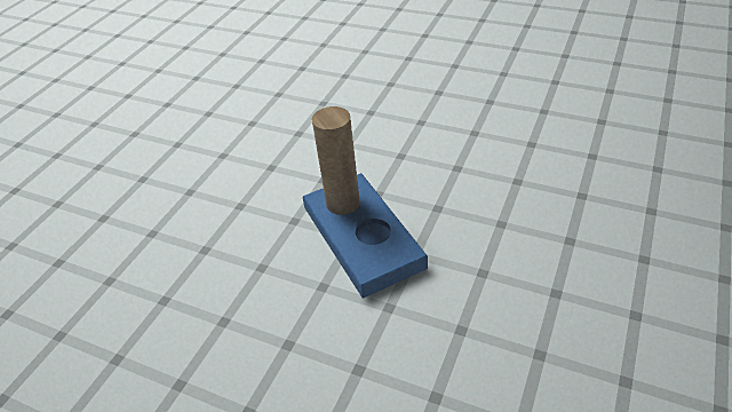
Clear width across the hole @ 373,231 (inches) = 0.6
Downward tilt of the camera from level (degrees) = 44
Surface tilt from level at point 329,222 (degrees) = 1
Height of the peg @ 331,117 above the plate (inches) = 2.0
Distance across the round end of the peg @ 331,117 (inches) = 0.6
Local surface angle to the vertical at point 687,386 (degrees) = 90
